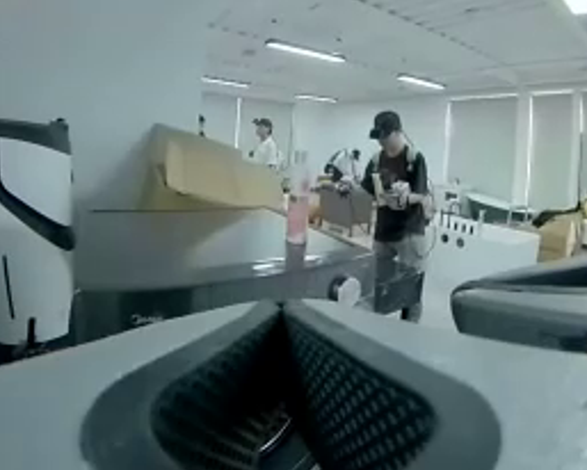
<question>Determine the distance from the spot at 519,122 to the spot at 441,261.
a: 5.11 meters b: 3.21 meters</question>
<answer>b</answer>
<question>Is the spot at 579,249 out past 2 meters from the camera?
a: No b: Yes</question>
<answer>b</answer>
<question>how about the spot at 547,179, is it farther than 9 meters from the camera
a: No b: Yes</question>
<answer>a</answer>
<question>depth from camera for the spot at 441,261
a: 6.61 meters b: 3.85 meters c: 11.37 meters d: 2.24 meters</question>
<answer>b</answer>
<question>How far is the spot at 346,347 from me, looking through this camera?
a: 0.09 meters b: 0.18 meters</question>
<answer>a</answer>
